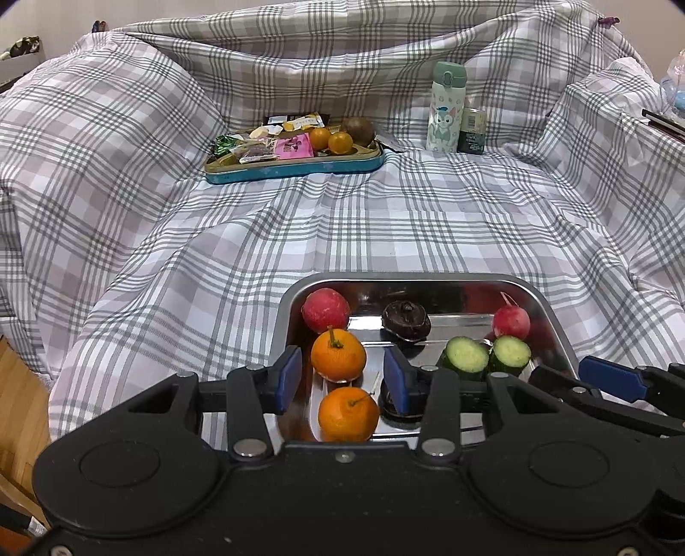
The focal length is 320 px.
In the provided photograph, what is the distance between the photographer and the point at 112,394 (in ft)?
0.49

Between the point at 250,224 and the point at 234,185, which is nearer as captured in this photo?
the point at 250,224

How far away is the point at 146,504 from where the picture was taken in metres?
0.04

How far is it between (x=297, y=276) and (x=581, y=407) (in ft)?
0.86

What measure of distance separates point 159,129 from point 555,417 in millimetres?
595

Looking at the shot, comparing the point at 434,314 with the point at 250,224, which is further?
the point at 250,224

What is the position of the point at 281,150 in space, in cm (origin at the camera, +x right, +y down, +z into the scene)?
(-10.3, -20.7, 47.8)

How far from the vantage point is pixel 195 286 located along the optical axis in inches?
10.68

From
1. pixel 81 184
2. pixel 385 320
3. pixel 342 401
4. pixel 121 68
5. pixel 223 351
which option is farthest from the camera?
pixel 121 68

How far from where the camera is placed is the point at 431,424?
0.224 feet

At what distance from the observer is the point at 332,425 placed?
190 mm

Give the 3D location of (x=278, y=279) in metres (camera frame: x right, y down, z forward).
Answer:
(-0.066, 0.000, 0.307)

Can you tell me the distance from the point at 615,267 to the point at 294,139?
494 mm

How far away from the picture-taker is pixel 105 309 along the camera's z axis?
0.22 metres

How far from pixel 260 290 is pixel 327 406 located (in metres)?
0.14

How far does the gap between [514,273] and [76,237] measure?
530 mm

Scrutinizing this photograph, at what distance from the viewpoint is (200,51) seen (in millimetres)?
463

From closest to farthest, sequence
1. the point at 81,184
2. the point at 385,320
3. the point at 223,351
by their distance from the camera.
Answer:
1. the point at 223,351
2. the point at 385,320
3. the point at 81,184

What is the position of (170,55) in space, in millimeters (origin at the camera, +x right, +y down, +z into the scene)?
(-366, -467, 466)

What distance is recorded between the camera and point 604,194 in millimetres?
373

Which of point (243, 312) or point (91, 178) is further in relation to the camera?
point (91, 178)

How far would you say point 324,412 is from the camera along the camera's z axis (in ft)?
0.64

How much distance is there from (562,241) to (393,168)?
27.5cm
